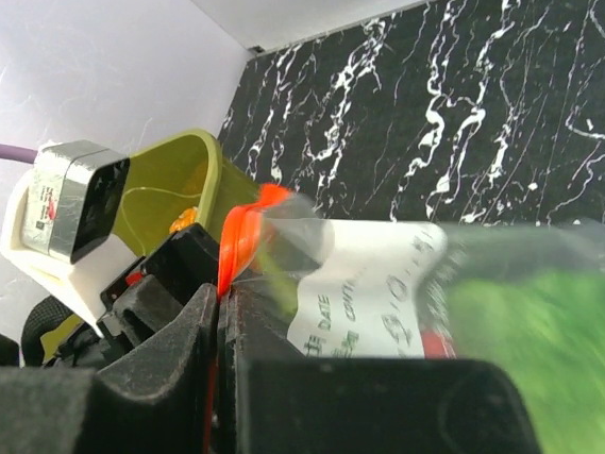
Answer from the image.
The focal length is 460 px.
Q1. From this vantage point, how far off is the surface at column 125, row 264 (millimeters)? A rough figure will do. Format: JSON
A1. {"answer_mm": 200}

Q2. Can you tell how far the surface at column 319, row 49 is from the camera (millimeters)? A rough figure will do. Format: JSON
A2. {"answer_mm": 697}

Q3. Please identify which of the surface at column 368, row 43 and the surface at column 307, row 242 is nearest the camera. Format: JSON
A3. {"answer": "surface at column 307, row 242"}

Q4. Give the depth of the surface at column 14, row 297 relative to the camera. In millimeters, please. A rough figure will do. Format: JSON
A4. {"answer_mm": 584}

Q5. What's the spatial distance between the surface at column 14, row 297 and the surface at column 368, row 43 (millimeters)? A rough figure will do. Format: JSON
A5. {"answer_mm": 590}

